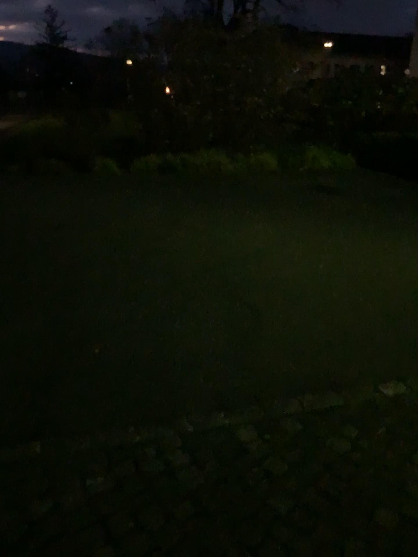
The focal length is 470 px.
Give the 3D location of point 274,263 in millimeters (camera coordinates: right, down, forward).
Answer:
(567, -78, 3998)

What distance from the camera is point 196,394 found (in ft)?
7.61

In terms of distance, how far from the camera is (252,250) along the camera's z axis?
4.29 meters

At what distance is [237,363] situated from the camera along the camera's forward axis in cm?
257

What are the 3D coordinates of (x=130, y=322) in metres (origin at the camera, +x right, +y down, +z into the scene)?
(-0.50, 0.32, 2.99)

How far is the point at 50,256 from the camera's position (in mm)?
4062

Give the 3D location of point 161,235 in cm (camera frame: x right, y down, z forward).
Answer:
(-47, -38, 471)

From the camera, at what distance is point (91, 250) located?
4.24m

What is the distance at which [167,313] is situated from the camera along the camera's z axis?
311 cm

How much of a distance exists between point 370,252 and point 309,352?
2002mm

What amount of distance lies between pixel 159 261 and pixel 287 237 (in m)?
1.41

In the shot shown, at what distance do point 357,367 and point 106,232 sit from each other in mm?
3024

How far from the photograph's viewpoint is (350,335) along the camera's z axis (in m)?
2.88

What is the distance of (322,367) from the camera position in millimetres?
2541

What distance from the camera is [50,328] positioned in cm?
287

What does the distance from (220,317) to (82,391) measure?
1074mm
